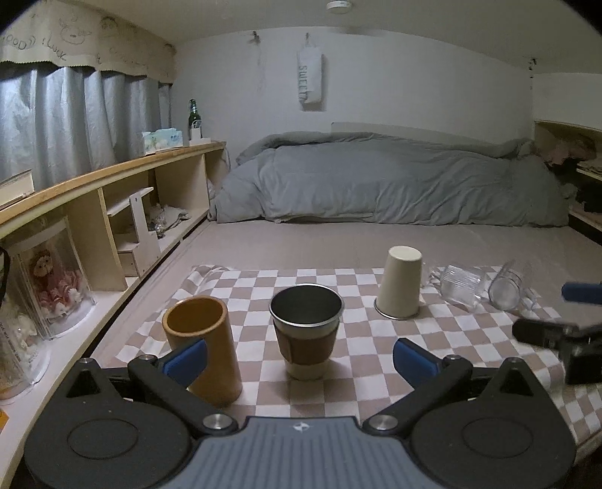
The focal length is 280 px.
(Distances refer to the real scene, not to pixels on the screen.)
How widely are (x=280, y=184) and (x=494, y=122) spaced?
4.522ft

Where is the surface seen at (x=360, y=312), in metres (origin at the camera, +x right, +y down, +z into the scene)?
(0.101, 0.064, 0.466)

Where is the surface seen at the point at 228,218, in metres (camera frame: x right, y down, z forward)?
(-0.285, -0.220, 1.079)

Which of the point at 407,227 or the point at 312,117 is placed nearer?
the point at 407,227

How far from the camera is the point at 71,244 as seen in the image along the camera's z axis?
43.9cm

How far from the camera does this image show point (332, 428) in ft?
0.194

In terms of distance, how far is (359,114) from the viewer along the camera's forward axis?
127.8 centimetres

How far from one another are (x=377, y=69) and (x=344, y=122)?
36.8 cm

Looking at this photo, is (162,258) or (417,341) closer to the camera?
(417,341)

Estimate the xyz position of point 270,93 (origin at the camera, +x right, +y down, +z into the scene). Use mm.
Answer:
(-154, -931, 1231)

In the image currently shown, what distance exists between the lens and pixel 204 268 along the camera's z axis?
0.669 m

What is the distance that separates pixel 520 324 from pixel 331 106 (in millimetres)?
1434

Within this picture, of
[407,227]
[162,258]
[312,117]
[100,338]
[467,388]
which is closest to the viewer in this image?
[467,388]

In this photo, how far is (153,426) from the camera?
53 millimetres

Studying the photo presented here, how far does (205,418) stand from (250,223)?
1074mm

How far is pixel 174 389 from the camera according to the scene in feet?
0.242

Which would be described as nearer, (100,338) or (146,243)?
(100,338)

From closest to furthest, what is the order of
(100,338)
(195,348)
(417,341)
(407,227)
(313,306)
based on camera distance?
(195,348) → (313,306) → (417,341) → (100,338) → (407,227)

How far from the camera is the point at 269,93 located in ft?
4.031

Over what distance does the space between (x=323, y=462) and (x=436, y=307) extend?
48.2cm

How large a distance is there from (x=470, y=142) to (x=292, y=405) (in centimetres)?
165.9

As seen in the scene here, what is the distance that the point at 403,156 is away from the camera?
118.8cm

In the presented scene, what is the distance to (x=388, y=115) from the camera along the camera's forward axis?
1270 millimetres
